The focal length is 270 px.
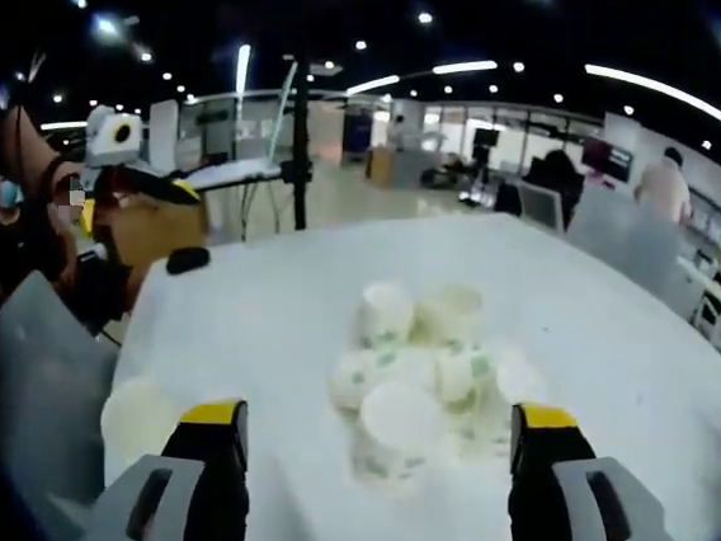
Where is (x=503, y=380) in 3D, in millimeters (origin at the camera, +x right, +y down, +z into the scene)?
(100, 76, 158)

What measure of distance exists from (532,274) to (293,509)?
58.3 centimetres

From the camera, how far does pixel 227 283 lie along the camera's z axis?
412 millimetres

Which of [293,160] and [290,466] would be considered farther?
[293,160]

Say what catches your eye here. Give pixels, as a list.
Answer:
- white worktop (617, 346)

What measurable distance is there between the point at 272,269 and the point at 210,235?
175.9 cm

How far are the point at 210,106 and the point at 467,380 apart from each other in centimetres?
678.9

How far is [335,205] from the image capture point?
3.83 m

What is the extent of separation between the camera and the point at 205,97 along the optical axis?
4377mm

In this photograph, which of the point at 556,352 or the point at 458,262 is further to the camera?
the point at 458,262

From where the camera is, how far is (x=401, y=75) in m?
4.47

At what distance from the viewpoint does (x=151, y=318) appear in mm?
316

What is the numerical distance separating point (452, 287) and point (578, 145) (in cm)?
582.3

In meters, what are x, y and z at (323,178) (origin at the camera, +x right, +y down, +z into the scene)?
(-0.759, -1.843, 5.146)

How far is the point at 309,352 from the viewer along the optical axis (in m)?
0.29

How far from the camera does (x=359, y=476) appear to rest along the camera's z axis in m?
0.17

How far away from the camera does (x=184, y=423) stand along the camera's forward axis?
74 mm

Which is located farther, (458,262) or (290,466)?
(458,262)
